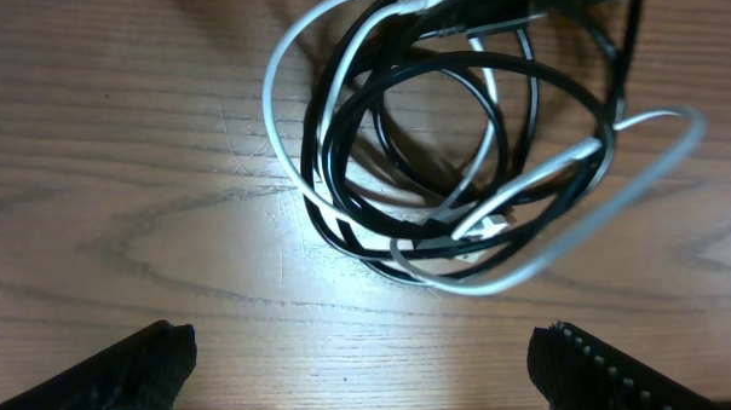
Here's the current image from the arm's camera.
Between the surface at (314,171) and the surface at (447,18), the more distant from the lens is the surface at (314,171).
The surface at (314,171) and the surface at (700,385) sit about 13.0 inches from each other.
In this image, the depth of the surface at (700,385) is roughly 11.4 inches.
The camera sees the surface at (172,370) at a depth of 3.8 inches.
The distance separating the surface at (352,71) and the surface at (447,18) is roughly 1.5 inches.
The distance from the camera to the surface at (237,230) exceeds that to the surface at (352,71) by 1.4 inches.
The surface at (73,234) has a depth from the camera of 7.1 inches.
